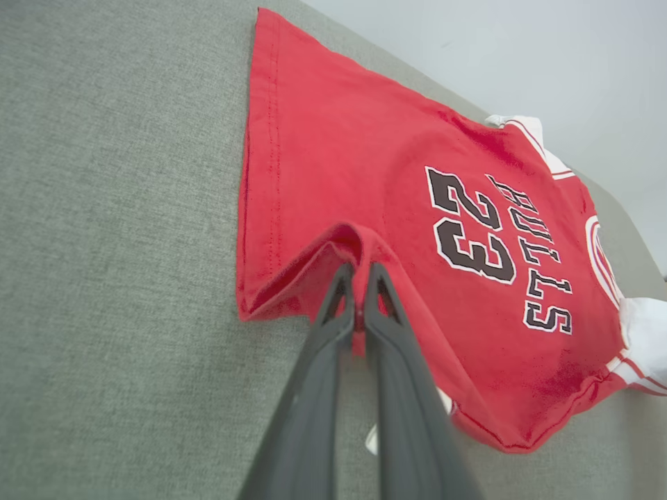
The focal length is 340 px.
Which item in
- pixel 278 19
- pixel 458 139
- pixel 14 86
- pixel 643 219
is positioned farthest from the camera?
pixel 643 219

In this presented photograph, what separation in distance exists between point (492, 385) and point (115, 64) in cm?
28.1

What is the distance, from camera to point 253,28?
0.804ft

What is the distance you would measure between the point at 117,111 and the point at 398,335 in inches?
6.74

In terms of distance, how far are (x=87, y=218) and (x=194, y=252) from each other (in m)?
0.043

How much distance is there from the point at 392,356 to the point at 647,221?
1.172 metres

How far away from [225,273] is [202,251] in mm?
14

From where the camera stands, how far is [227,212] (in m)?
0.169

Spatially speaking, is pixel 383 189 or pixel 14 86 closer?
pixel 14 86

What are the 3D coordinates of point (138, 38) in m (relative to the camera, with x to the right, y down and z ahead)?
(-0.110, -0.119, 0.189)

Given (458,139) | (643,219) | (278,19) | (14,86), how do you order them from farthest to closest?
(643,219) → (458,139) → (278,19) → (14,86)

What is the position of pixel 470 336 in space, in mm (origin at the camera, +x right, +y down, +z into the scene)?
(87, 55, 213)

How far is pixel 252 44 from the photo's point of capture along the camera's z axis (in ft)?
0.769

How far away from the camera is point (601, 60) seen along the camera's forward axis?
1.672ft

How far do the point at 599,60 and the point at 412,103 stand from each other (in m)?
0.459

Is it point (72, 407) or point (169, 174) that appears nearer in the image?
point (72, 407)

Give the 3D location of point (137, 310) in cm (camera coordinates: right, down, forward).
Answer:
(-7.7, 2.4, 13.8)

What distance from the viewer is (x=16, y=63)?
0.151 meters

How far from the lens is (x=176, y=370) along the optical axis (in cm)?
13.7

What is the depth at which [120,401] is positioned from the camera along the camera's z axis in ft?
0.414

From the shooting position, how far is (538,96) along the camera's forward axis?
1.867 feet

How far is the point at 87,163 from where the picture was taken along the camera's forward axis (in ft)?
0.488

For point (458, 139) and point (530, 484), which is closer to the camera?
point (530, 484)
